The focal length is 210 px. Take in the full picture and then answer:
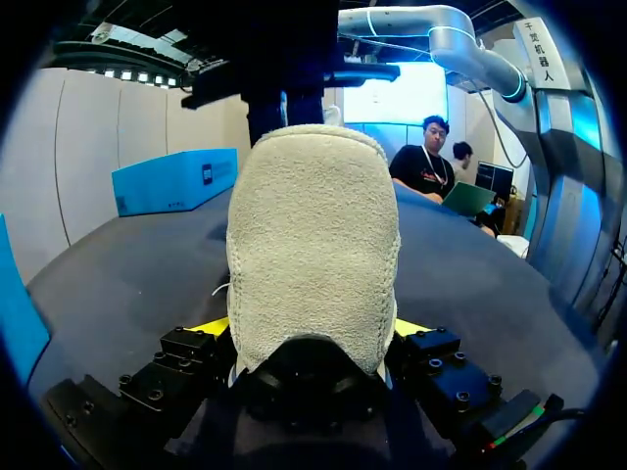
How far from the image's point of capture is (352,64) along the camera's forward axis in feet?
0.275

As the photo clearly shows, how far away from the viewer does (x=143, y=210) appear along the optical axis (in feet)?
1.358

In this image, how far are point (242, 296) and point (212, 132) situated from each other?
286.5 centimetres

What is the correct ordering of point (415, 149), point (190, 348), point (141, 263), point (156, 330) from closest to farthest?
point (190, 348)
point (156, 330)
point (141, 263)
point (415, 149)

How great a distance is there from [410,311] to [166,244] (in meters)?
0.332

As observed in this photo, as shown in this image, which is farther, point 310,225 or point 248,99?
point 248,99

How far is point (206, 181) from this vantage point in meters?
0.486

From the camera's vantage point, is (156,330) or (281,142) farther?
(156,330)

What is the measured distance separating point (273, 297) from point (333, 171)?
0.049 meters

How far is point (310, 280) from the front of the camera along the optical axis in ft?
0.229

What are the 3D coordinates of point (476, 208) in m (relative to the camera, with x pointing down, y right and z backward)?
(-0.186, 0.963, -0.914)

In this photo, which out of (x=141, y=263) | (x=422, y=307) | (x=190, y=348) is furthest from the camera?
(x=141, y=263)

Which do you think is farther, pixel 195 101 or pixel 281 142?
pixel 195 101

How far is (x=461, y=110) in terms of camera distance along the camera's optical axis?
1537 mm

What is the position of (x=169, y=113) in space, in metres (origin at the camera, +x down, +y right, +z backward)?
(-1.525, -1.696, -1.702)

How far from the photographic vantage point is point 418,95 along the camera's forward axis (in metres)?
1.293

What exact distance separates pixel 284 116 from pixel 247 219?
7.5 centimetres

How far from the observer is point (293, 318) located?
2.72 inches

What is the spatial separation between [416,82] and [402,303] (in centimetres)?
197.9

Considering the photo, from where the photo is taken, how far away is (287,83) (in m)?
0.089

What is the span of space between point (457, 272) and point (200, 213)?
46.9 centimetres

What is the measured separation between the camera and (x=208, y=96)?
93 millimetres

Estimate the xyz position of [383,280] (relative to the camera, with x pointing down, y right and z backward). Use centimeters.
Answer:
(1.5, 2.6, -7.2)
